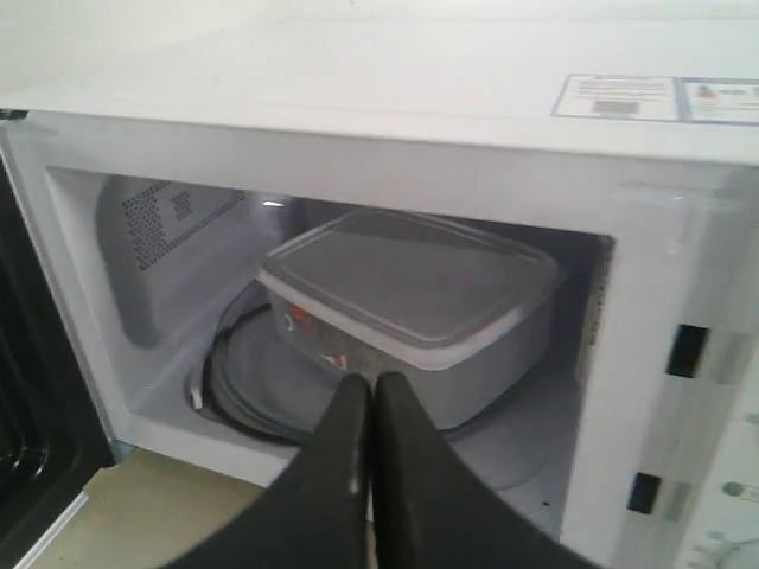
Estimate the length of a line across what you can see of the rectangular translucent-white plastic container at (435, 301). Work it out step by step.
Actual span ≈ 19.9 cm
Edge pixels: (296, 238), (534, 362)
Apparent span = sqrt((534 - 296)^2 + (362 - 238)^2) = 268 px
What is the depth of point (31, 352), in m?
0.327
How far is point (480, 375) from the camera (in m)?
0.336
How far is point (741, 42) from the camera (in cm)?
32.9
